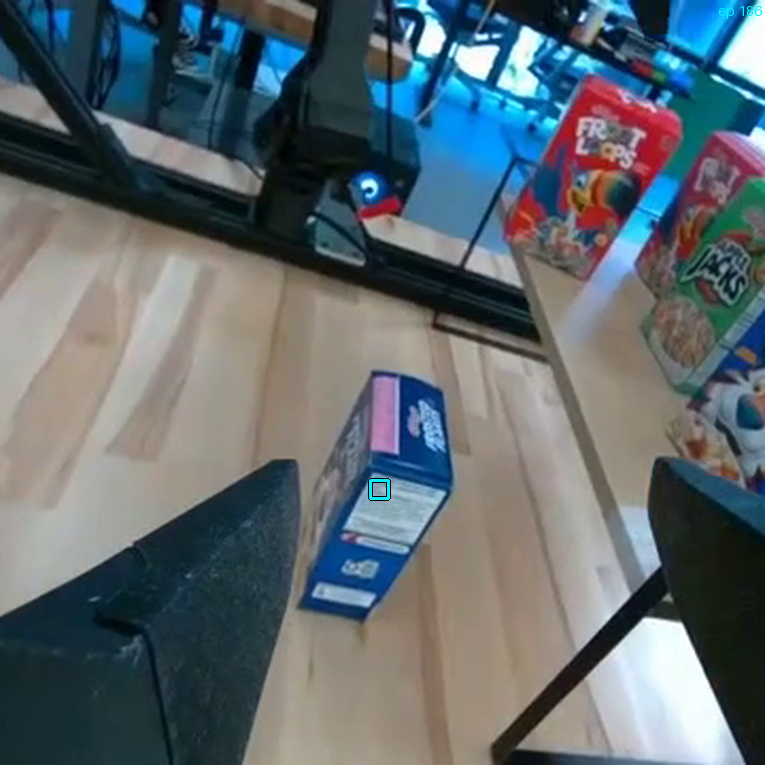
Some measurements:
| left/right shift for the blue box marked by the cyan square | 32 mm to the left |
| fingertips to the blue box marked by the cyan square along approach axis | 187 mm |
